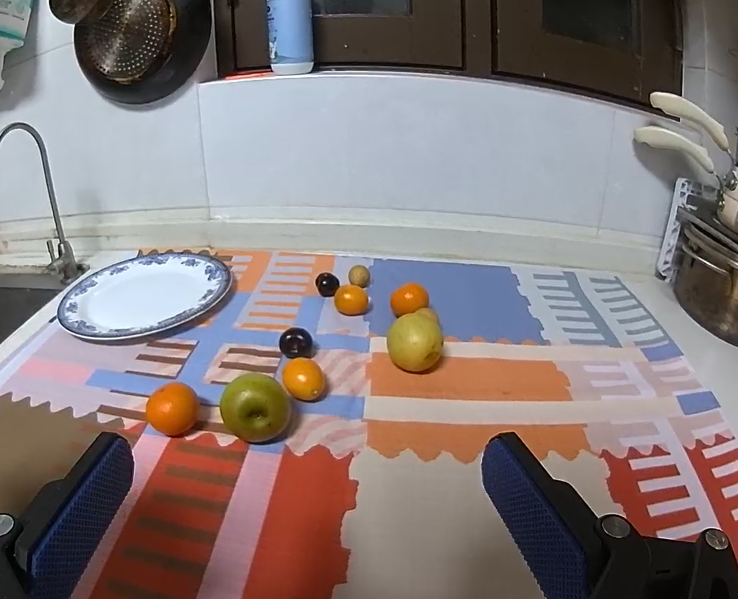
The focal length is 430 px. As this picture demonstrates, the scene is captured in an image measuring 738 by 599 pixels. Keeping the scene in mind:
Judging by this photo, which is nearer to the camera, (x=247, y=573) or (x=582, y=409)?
(x=247, y=573)

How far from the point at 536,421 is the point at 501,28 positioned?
0.53 m

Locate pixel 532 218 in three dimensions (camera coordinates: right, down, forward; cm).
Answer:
(24.1, -11.7, 58.4)

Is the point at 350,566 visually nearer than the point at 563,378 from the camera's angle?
Yes

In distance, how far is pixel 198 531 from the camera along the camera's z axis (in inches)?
8.44

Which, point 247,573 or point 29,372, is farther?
point 29,372

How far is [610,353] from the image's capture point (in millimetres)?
400

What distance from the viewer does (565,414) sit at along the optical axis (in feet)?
1.06

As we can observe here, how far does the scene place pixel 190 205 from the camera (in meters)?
0.59

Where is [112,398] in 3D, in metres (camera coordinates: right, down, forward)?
(-0.216, 0.085, 0.307)

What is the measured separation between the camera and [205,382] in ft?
1.11

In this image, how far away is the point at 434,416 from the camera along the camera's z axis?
1.050ft

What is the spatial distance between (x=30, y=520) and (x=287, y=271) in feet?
1.61

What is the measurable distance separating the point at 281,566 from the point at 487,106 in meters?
0.55

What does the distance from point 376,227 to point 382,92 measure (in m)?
0.18

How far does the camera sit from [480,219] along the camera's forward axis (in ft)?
1.93

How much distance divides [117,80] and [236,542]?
0.58m

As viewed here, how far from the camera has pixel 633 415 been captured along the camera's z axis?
12.47 inches

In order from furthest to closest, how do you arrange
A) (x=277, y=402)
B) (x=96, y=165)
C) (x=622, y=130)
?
(x=96, y=165), (x=622, y=130), (x=277, y=402)

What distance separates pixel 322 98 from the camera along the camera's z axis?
0.51 m

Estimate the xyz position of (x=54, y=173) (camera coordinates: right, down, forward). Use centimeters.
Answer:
(-52.6, -22.3, 55.6)

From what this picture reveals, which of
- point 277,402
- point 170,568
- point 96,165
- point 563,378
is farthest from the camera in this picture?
point 96,165

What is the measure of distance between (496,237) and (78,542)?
590mm
